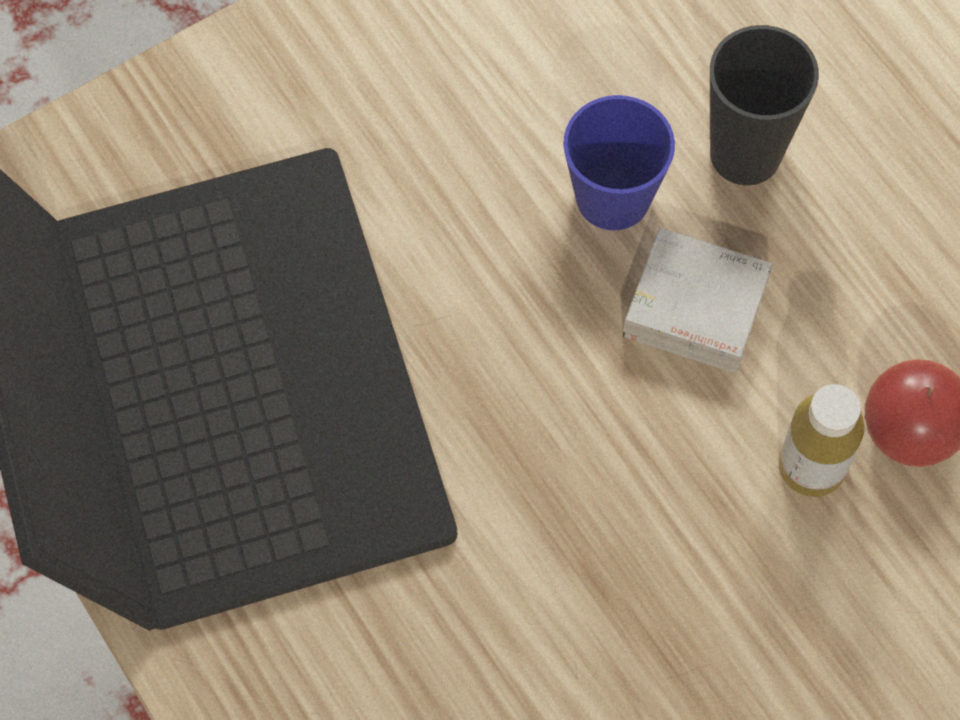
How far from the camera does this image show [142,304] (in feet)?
4.612

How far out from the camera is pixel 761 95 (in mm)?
1436

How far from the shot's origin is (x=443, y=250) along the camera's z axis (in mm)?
1434

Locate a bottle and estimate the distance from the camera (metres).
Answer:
[822, 441], 1.288 metres

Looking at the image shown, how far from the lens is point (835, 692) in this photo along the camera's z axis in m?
1.309

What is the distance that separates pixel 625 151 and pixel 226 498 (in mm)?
366

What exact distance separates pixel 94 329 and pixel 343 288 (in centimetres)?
17.0

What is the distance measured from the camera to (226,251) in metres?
1.420

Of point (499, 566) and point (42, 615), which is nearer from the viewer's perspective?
point (499, 566)

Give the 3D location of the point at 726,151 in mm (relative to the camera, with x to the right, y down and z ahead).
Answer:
(168, -142, 1413)

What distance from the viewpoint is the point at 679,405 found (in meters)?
1.387

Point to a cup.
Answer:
(617, 159)

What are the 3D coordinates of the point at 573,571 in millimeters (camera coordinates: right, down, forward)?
(60, 137, 1342)

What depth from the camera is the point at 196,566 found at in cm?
133.1

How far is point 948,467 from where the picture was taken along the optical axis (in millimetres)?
1368

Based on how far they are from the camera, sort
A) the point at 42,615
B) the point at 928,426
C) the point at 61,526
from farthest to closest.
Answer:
the point at 42,615 > the point at 928,426 > the point at 61,526

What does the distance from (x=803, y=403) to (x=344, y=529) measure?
305 mm

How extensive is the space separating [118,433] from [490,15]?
0.412 meters

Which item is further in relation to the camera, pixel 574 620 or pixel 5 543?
pixel 5 543
